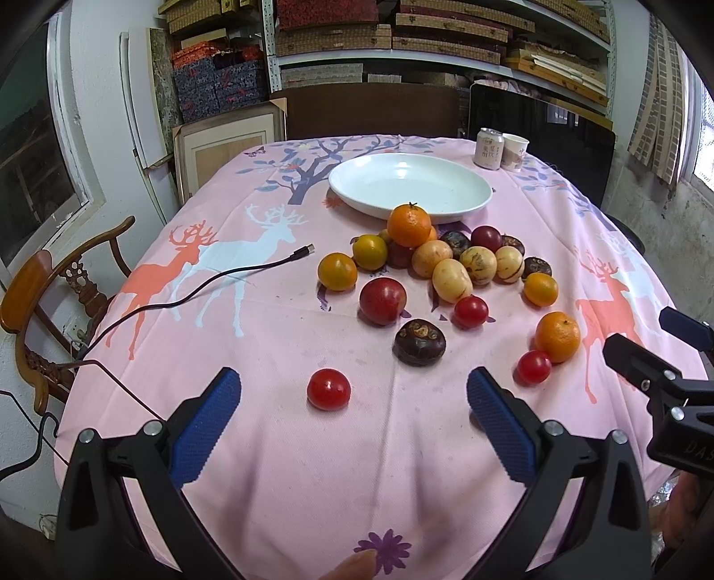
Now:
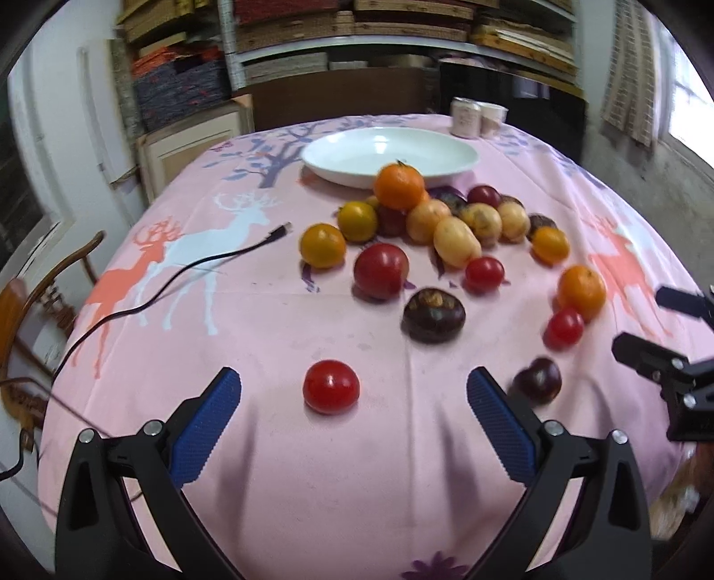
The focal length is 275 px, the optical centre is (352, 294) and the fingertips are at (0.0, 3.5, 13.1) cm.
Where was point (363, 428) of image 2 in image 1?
[349, 425]
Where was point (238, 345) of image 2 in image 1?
[260, 348]
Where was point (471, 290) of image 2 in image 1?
[457, 324]
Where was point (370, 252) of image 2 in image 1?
[375, 284]
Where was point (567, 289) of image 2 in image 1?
[543, 333]
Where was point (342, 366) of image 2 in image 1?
[339, 375]
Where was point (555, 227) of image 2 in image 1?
[549, 272]
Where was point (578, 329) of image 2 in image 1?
[545, 370]
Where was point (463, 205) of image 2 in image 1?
[466, 245]
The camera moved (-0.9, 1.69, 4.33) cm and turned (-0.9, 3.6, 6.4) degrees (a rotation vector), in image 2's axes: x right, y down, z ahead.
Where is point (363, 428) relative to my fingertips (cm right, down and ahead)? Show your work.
Match in image 1: (349, 425)
Lens distortion: small
Without the rotation = (349, 425) rotated by (0.9, -3.6, -6.4) degrees = (346, 420)
Disparity in x = 346 - 363 = -17 px
Pixels from centre = 346 - 352 = -6 px
Depth = (focal length * move right - pixels from centre * move ahead) / disparity = (275 * (-0.9) - (-6) * 4.33) / (-17) = (-247.5 - (-25.98)) / (-17) = -221.52 / (-17) = 13.0 cm
Right of the camera: about 0.6 cm
Down from the camera: about 6.9 cm
From the fingertips = (right, down, depth) - fingertips = (0.6, 6.9, 13.0) - (0.0, 3.5, 13.1) = (0.6, 3.4, -0.1) cm
Would the fingertips close on that exact spot? no
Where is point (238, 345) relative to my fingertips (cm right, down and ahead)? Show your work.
Match in image 1: (260, 348)
Lens distortion: small
Without the rotation = (260, 348) rotated by (0.9, -3.6, -6.4) degrees = (247, 356)
Disparity in y = 356 - 345 = 11 px
Pixels from centre = 356 - 294 = 62 px
Depth = (focal length * move down - pixels from centre * move ahead) / disparity = (275 * 1.69 - 62 * 4.33) / 11 = (464.75 - 268.46) / 11 = 196.29 / 11 = 17.8 cm
Right of the camera: about -8.0 cm
Down from the camera: about 3.6 cm
From the fingertips = (right, down, depth) - fingertips = (-8.0, 3.6, 17.8) - (0.0, 3.5, 13.1) = (-8.0, 0.1, 4.7) cm
Would the fingertips close on that exact spot? no
